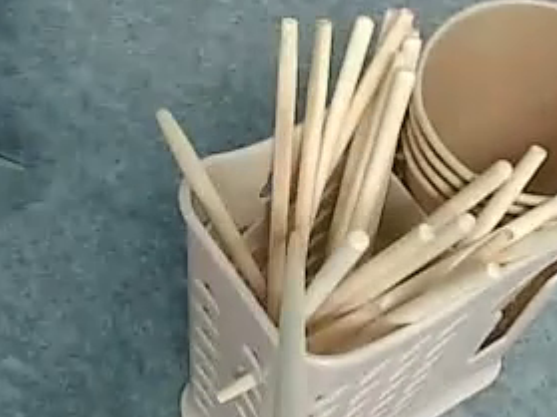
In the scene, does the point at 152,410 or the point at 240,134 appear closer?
the point at 152,410

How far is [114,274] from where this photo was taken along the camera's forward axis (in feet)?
1.32

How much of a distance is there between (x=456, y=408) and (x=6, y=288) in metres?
0.20

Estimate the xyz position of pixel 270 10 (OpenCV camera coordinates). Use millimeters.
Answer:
(-4, -105, 499)

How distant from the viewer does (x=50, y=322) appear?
0.39 meters

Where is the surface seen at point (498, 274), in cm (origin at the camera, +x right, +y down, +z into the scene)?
(6.1, 1.8, 24.7)

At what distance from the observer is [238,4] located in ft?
1.64

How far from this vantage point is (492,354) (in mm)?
359

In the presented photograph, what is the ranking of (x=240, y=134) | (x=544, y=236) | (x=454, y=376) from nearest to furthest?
(x=544, y=236), (x=454, y=376), (x=240, y=134)

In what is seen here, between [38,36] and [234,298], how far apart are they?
26.2 cm

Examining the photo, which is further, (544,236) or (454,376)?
(454,376)

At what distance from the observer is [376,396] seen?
0.29m

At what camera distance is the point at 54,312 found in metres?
0.39

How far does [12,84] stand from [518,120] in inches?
9.92

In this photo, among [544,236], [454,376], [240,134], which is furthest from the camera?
[240,134]

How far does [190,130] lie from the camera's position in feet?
1.48

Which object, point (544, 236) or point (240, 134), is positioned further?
point (240, 134)

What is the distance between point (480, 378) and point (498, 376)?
0.063 ft

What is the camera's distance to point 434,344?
276mm

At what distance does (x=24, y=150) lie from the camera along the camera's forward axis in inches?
16.99

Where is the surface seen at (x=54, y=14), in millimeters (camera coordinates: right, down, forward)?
(-110, -95, 476)

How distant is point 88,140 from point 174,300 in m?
0.09
